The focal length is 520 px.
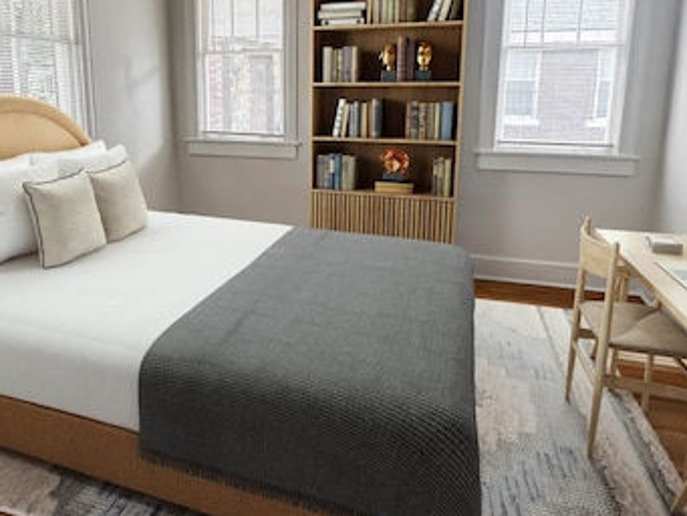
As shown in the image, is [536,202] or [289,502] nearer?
[289,502]

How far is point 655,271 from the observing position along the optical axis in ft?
6.63

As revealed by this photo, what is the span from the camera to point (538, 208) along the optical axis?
374 cm

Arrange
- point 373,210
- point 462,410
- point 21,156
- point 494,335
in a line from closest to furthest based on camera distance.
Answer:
point 462,410 → point 21,156 → point 494,335 → point 373,210

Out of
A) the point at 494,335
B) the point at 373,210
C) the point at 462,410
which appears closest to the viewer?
the point at 462,410

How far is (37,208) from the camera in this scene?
2072mm

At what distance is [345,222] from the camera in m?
3.78

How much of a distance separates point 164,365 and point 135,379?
4.4 inches

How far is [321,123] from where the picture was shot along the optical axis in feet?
12.5

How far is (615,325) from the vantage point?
7.22ft

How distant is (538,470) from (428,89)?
248 centimetres

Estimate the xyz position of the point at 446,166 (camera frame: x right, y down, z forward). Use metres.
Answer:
(0.67, -0.64, 3.56)

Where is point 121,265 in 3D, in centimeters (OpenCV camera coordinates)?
(-96, 2, 217)

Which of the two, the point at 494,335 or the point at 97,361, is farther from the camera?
the point at 494,335

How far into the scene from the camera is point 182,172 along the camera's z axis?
423 centimetres

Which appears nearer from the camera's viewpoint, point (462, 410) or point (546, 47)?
point (462, 410)

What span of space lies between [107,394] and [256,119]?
2792mm

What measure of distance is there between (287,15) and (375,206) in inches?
61.1

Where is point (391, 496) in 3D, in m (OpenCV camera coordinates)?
(0.11, 0.58, 1.43)

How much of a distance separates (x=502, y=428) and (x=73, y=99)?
294 cm

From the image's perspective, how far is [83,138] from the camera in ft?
9.49

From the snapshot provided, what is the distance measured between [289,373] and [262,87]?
292 cm

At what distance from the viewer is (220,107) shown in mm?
3990
